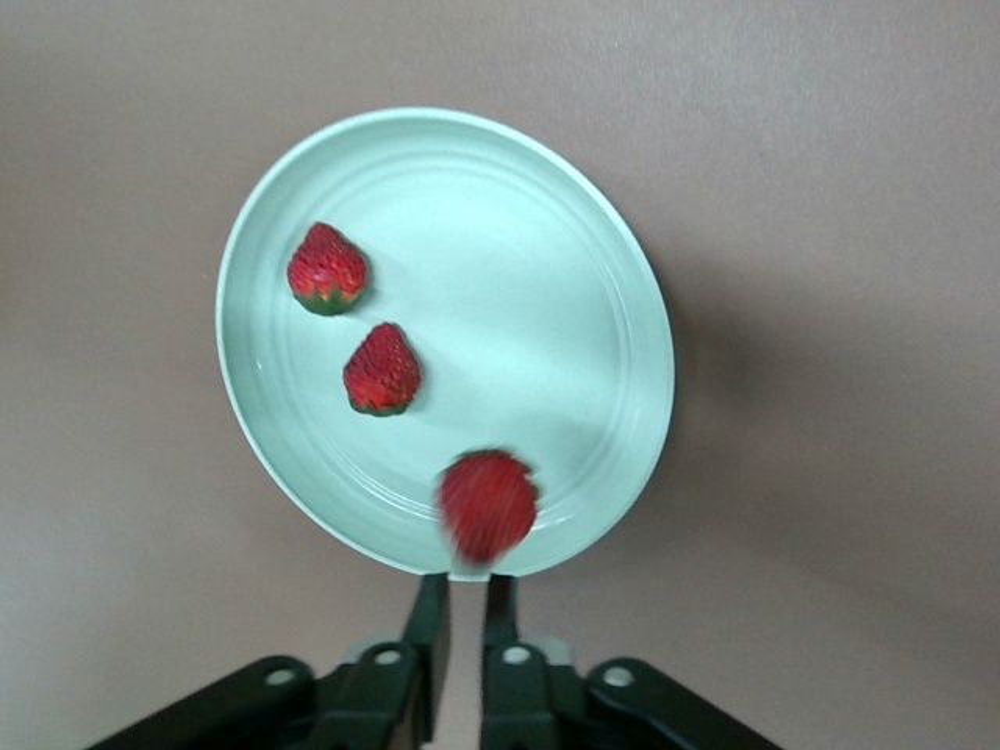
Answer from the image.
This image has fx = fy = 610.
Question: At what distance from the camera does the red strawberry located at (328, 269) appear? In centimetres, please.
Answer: approximately 25 centimetres

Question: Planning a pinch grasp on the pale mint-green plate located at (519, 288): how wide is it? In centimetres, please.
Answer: approximately 20 centimetres

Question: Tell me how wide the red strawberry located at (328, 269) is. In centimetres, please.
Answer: approximately 3 centimetres

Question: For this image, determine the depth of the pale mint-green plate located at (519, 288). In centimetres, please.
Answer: approximately 25 centimetres

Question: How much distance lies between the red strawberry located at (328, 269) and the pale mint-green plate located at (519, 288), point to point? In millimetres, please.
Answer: approximately 79 millimetres

